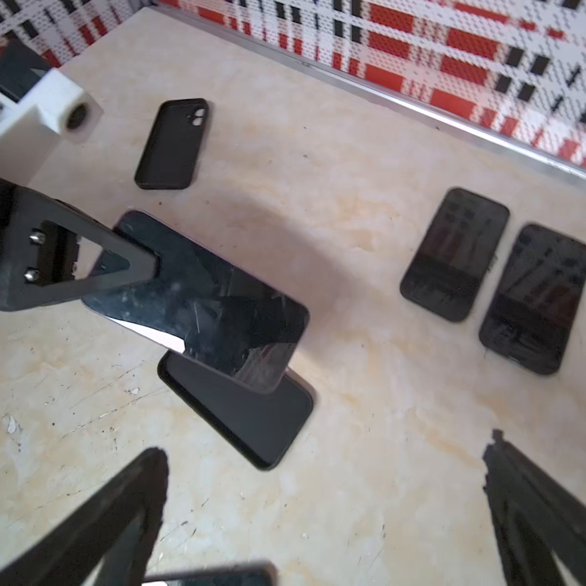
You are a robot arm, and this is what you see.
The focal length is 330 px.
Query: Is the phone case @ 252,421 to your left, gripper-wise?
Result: yep
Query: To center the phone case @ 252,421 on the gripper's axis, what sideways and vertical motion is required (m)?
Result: 0.065m to the left, 0.152m down
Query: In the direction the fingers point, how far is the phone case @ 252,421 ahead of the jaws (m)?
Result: 0.156m
